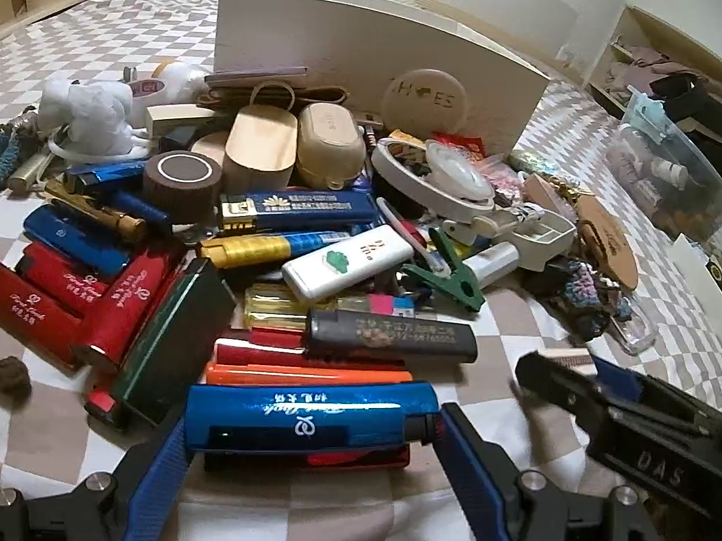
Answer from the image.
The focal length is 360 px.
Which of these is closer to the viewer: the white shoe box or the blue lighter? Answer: The blue lighter is closer to the camera.
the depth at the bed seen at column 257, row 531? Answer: Maybe 4 inches.
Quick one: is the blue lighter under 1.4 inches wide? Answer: yes
